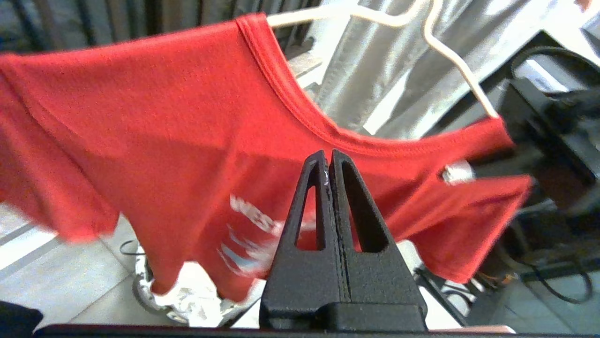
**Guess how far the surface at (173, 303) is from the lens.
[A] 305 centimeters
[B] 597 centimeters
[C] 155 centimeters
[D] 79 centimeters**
D

